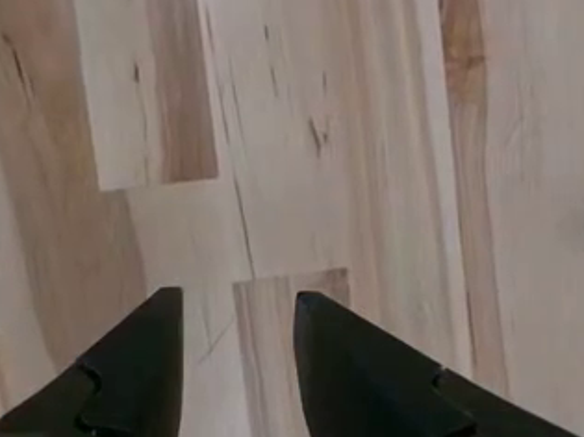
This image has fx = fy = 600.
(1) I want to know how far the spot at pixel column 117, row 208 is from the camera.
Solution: Looks like 21.3 cm.
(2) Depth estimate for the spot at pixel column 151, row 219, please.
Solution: Estimated at 21.6 cm.
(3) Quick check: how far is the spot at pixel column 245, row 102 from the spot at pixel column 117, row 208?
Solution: Close to 6.1 cm.
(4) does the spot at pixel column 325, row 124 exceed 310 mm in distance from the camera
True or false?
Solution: false
